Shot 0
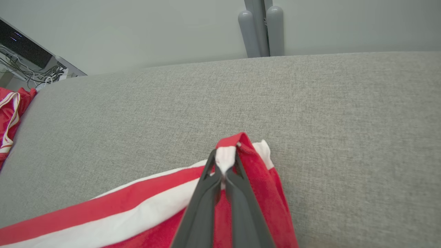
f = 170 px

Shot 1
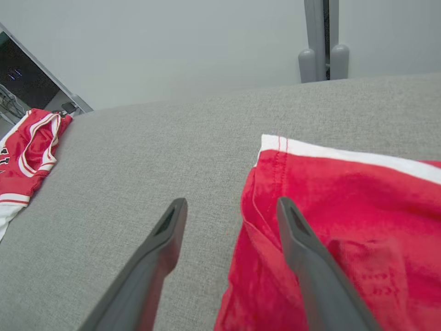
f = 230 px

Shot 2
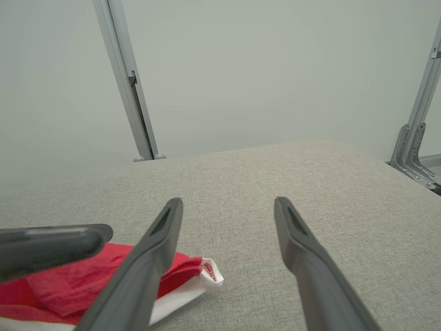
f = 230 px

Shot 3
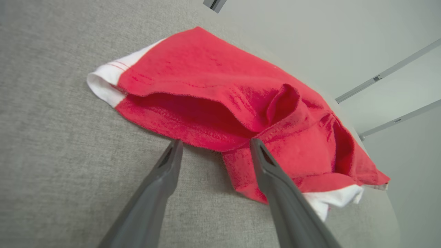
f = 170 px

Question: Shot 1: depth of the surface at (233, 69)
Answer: About 26.4 inches

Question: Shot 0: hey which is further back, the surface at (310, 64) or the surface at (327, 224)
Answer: The surface at (310, 64)

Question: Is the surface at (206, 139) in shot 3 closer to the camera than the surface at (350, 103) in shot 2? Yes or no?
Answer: Yes

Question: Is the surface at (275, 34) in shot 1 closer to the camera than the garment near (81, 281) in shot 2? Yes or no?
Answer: No

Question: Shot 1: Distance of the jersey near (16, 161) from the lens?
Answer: About 16.8 inches

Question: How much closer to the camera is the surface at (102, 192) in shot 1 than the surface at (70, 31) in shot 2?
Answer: 13.4 inches

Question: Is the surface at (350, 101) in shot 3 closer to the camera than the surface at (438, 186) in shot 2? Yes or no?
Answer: No

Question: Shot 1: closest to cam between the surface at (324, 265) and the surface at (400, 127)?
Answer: The surface at (324, 265)

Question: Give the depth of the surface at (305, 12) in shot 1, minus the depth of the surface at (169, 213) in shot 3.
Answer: 15.6 inches

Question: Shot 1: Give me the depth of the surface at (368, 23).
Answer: About 18.8 inches

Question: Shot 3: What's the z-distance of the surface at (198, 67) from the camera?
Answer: About 4.9 inches

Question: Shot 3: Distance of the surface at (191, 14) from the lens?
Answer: About 9.3 inches

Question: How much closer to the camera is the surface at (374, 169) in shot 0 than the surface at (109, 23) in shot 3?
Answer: 1.3 inches

